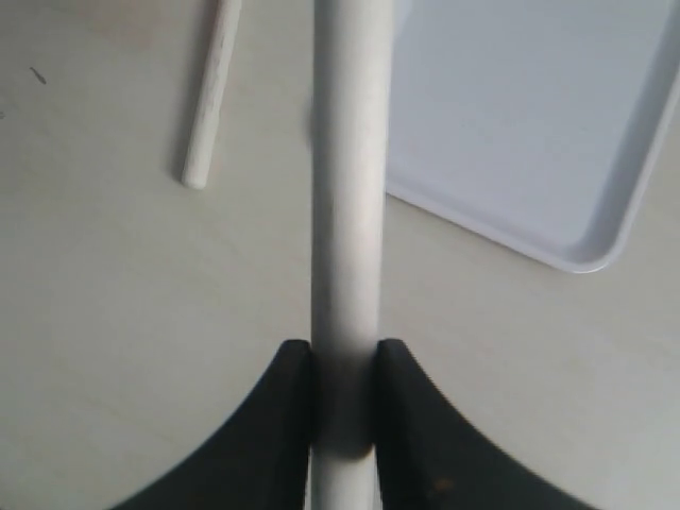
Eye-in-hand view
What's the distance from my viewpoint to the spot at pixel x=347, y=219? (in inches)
4in
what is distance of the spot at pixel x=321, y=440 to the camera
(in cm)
11cm
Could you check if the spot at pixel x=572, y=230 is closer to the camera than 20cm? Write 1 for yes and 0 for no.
0
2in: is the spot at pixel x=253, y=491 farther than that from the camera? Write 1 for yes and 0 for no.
1
